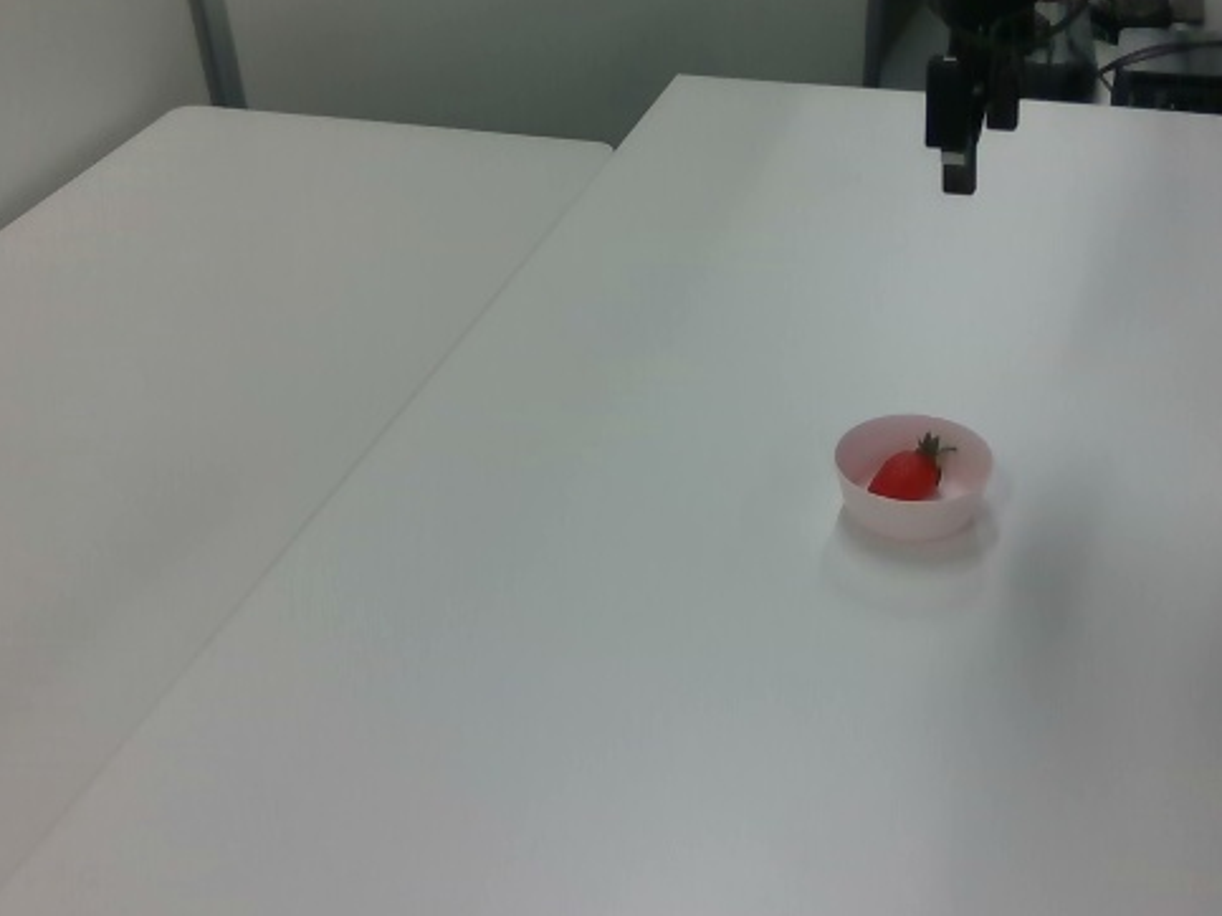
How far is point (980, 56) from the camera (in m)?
0.98
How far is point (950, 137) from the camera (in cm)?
99.0
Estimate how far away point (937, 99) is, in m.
0.98
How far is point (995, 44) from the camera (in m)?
1.00
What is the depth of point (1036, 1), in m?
0.97
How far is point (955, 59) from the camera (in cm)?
97.1
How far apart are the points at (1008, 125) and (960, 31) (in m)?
0.13
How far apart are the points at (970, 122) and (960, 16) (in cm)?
6.8
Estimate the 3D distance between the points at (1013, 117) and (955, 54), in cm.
12.6
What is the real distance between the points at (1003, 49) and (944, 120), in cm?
5.6
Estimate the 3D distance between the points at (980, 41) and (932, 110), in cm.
5.2
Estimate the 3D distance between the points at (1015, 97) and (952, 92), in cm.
12.7
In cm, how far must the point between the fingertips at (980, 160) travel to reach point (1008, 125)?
4.4
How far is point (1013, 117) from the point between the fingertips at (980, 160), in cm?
4.6
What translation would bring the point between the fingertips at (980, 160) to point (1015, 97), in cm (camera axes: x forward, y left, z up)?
0.6, -2.6, 4.5
